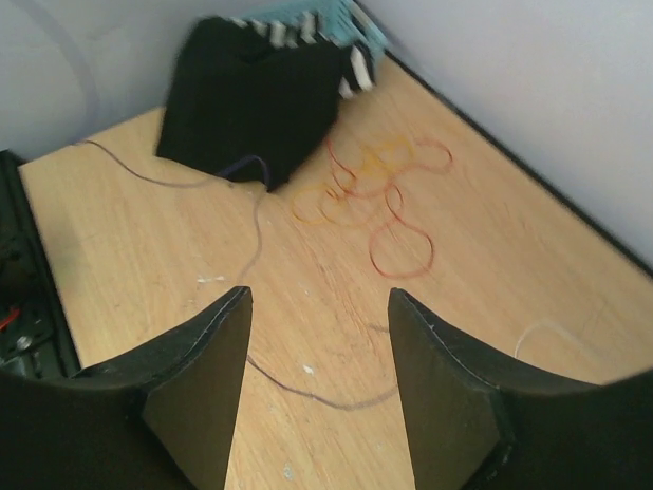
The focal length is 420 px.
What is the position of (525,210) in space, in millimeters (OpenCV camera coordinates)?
(299, -53, 621)

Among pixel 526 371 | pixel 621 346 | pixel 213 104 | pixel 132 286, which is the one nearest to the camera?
pixel 526 371

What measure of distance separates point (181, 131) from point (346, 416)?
50.8 centimetres

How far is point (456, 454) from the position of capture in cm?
7.4

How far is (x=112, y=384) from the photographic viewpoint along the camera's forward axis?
0.199 ft

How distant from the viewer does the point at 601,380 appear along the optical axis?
490mm

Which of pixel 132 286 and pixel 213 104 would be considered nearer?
pixel 132 286

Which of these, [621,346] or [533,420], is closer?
[533,420]

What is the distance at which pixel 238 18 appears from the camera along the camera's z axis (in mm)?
791

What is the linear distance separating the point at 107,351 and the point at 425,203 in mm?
499

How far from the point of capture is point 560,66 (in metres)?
0.558

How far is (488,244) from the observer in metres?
0.595

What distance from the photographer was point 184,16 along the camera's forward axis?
0.742 metres

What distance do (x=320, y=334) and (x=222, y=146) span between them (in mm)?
349

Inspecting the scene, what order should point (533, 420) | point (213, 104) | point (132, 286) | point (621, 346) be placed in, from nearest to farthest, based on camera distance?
point (533, 420) < point (621, 346) < point (132, 286) < point (213, 104)

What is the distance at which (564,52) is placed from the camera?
1.784ft

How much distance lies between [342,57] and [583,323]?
548 mm

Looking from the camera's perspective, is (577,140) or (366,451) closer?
(366,451)

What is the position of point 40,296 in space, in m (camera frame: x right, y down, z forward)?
(-0.407, 0.073, 0.574)

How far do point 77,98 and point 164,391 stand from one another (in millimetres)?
858

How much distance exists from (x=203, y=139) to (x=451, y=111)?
438 millimetres

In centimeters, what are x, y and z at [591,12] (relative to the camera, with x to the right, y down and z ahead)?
(32.1, -28.2, 49.1)

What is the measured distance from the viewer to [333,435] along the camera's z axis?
476mm
